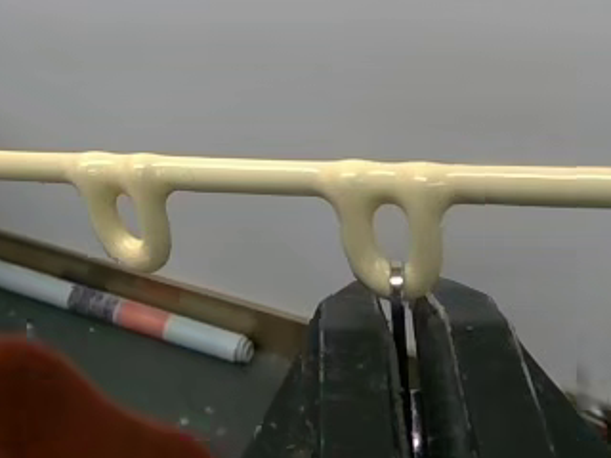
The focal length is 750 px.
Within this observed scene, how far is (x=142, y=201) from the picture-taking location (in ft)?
0.34

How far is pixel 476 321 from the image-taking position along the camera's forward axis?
3.19 inches

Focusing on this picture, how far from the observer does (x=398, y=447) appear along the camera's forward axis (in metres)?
0.07

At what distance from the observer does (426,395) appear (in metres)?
0.08

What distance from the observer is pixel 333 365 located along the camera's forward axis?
0.08m

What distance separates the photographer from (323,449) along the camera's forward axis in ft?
0.22

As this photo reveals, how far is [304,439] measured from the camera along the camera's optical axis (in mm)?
69

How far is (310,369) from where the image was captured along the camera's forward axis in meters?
0.08

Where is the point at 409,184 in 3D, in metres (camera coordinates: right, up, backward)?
(0.013, 0.006, -0.093)

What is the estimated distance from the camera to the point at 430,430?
7.4 centimetres
